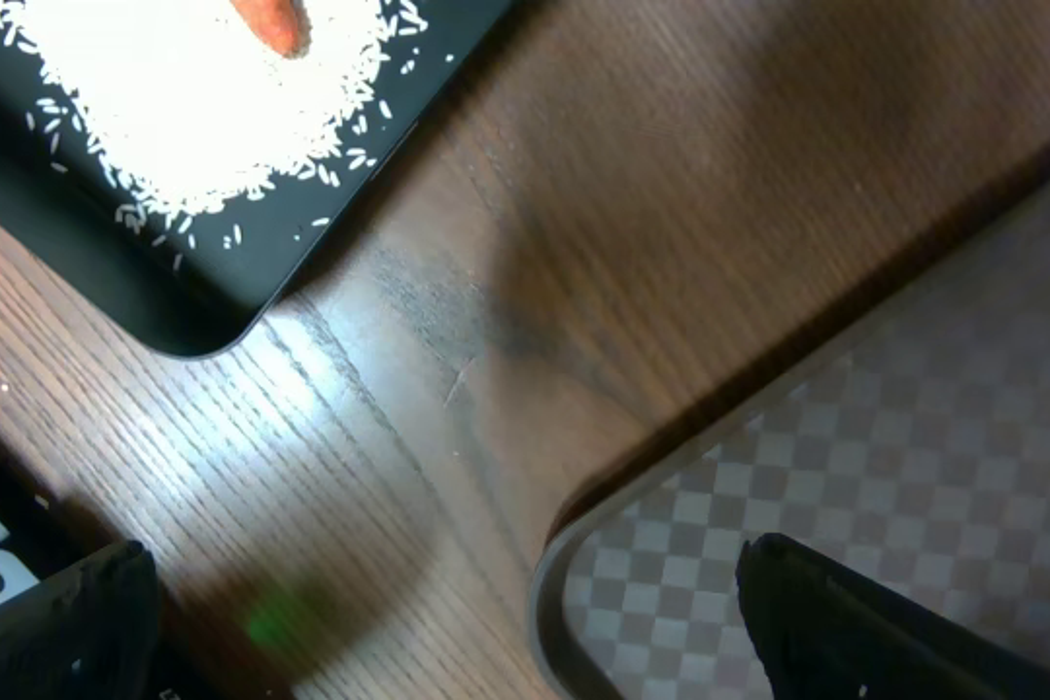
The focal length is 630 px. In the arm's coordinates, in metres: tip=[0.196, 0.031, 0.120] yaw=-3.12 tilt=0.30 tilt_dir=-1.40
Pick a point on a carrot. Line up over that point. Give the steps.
Carrot: at (279, 35)
Spot straight below the gripper: (458, 387)
Offset right in the picture ≈ -0.058 m
Offset up in the picture ≈ 0.115 m
Picture right, in the arm's axes = (cos(yaw), sin(yaw)) = (cos(-3.12), sin(-3.12)) = (-1.000, -0.022)
Picture up, in the arm's axes = (-sin(yaw), cos(yaw)) = (0.022, -1.000)
Move = offset right × picture right + offset up × picture up = -0.058 × (-1.000, -0.022) + 0.115 × (0.022, -1.000) = (0.061, -0.114) m
New position = tip + move = (0.196, 0.031) + (0.061, -0.114) = (0.257, -0.083) m
Length of the move = √(0.061² + (-0.114)²) = 0.129 m
Lined up before moving (within 0.02 m)? 0.129 ≥ 0.02, so no
